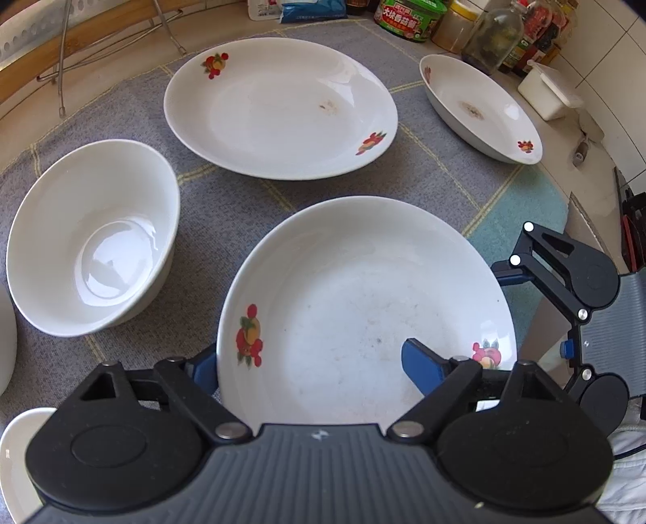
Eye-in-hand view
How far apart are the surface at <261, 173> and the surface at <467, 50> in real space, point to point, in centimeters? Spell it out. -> Forty-six centimetres.
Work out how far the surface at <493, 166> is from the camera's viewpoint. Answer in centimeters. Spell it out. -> Twenty-seven centimetres.
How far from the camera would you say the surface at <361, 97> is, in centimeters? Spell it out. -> Twenty-three centimetres.
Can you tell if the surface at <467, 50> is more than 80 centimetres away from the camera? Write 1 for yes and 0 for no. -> 0
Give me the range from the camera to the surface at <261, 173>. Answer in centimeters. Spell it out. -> Seventeen centimetres.
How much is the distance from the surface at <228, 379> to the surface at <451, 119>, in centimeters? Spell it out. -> Twenty-nine centimetres.
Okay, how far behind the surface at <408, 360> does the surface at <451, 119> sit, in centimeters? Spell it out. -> Twelve centimetres.
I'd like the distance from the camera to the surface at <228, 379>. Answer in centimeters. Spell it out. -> Twelve centimetres.
